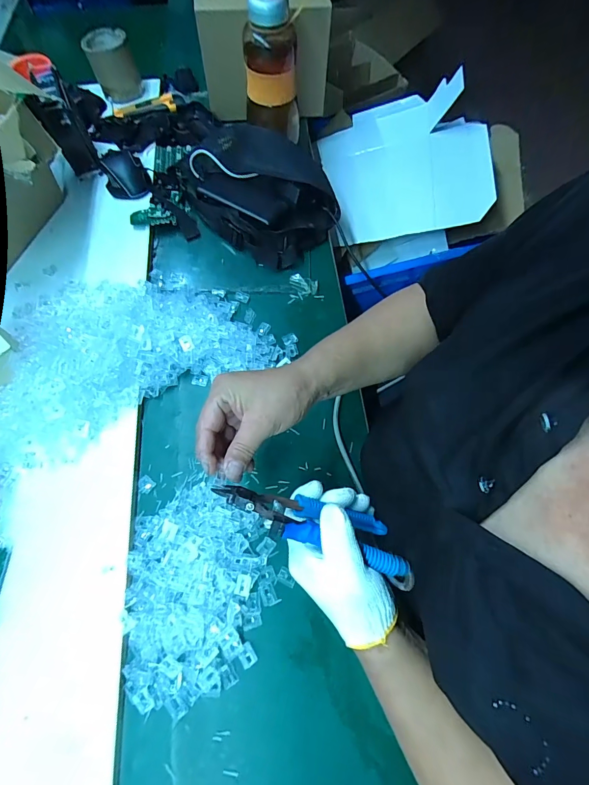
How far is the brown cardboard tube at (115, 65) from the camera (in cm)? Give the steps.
Endpoints: (99, 28), (125, 103)
Actual span ≈ 15.6 cm
Span in pixels = √((125 - 99)² + (103 - 28)²) = 79 px
Focal length ≈ 370 px
Distance = focal length · actual span / span in pixels = 370 · 15.6 / 79 = 73.1 cm
